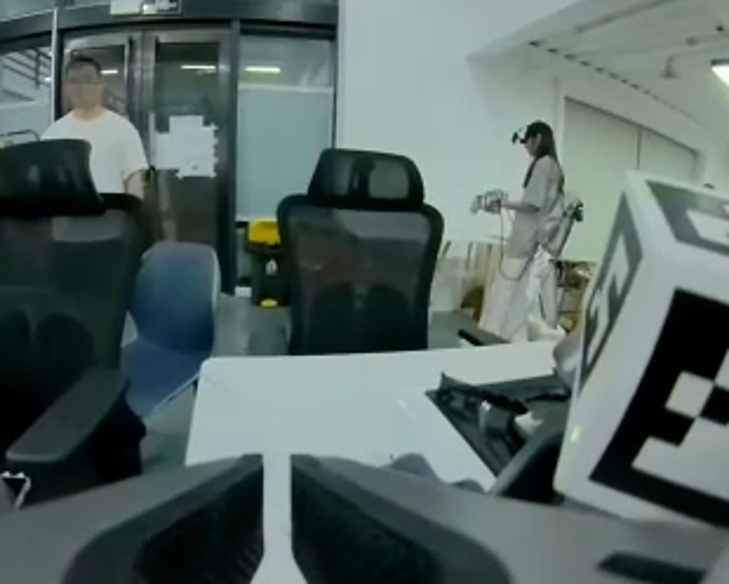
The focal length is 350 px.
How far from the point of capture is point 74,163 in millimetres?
551

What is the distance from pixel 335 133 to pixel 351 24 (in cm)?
97.6

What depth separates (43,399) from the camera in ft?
1.857

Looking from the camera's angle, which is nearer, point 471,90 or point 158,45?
point 158,45

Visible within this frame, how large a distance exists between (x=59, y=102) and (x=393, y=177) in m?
3.281

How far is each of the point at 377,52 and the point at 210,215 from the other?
209.8cm

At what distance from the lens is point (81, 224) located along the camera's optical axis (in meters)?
0.597

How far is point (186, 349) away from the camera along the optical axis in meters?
1.145

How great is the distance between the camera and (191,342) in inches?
44.61

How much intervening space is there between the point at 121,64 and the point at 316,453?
3551 mm

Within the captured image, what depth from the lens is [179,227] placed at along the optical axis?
291.5 centimetres

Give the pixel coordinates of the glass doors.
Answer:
(186,114)

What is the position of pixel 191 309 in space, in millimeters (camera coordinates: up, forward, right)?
(-63, 1096, -577)

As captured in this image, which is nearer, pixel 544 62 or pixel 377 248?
pixel 377 248

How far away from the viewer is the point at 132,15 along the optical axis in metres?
2.153

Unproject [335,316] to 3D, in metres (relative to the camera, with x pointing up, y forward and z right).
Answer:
(-0.074, 1.058, -0.086)

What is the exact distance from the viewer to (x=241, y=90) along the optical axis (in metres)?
2.786

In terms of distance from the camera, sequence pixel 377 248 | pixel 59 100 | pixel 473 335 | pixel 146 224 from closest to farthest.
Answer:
pixel 146 224
pixel 473 335
pixel 377 248
pixel 59 100
